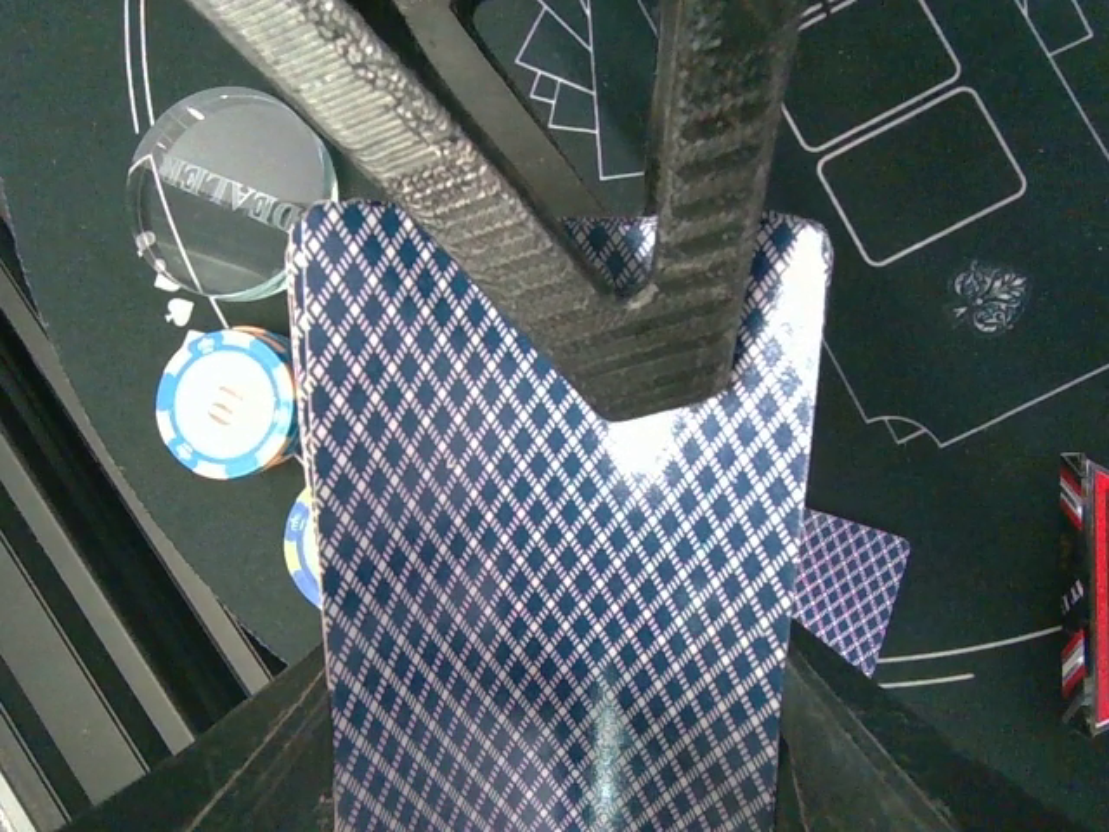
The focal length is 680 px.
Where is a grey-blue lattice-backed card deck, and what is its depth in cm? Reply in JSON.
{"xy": [560, 585], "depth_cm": 7.8}
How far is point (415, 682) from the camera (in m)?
0.078
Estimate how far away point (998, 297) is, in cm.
17.7
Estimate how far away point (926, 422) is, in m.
0.178
